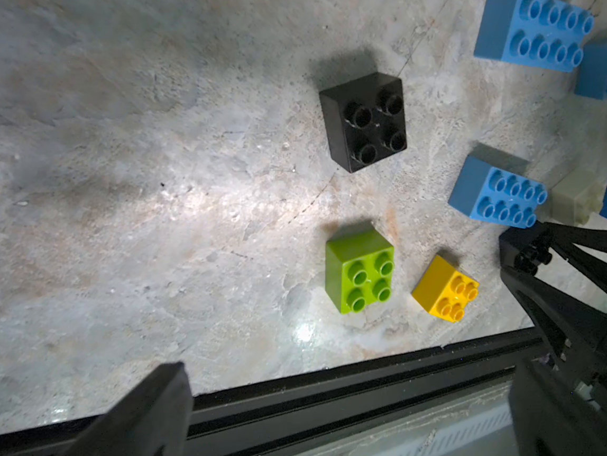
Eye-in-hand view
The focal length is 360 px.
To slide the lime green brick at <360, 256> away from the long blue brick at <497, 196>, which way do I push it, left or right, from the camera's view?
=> left
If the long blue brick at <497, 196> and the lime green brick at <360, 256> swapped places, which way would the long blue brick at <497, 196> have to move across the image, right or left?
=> left
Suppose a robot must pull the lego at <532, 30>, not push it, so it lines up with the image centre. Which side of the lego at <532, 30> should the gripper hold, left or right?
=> left
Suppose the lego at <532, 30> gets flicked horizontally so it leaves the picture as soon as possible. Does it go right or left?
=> right
